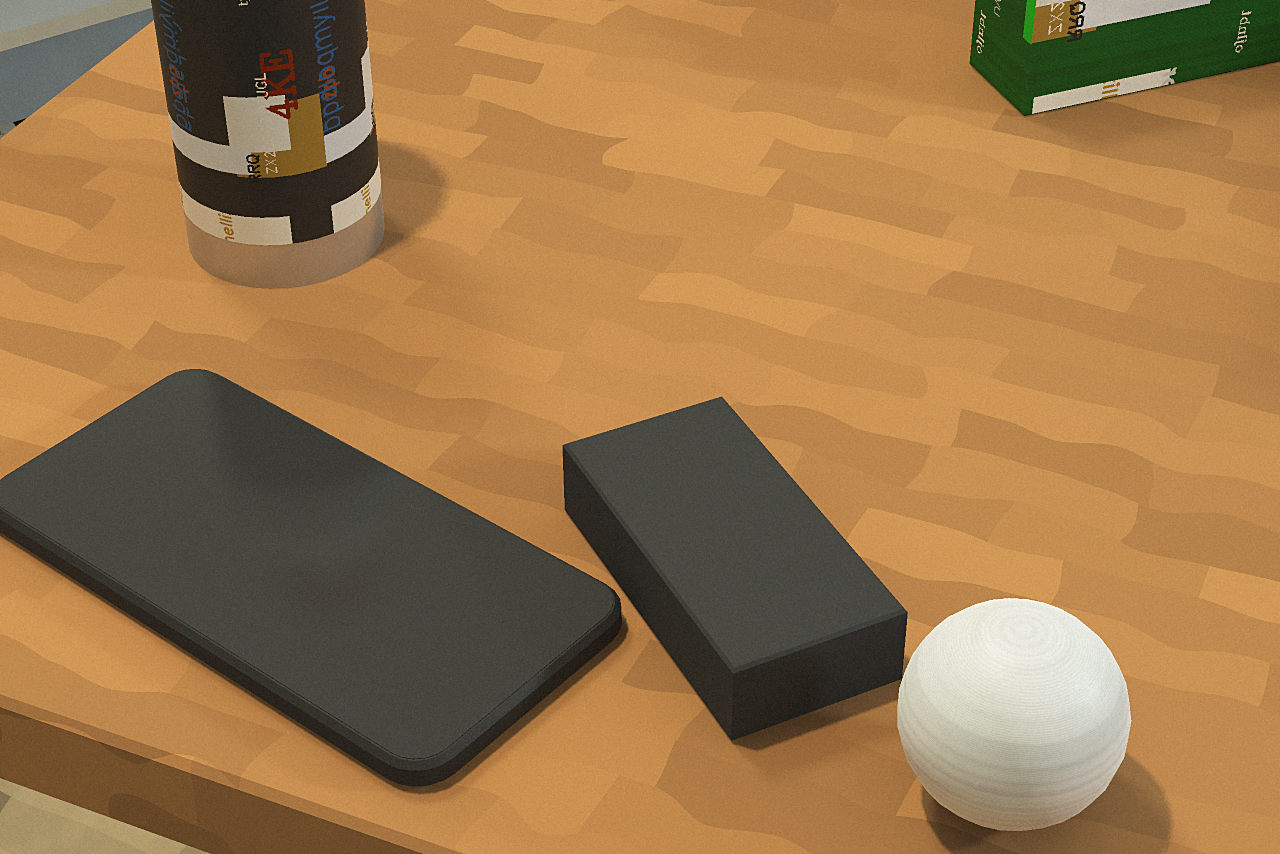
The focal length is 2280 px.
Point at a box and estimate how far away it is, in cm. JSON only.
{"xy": [733, 567], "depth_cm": 52.6}
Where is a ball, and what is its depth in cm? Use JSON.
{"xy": [1013, 714], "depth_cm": 46.0}
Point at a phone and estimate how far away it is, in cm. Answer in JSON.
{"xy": [310, 573], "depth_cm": 54.7}
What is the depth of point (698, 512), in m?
0.541
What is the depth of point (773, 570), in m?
0.525
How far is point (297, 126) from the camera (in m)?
0.627
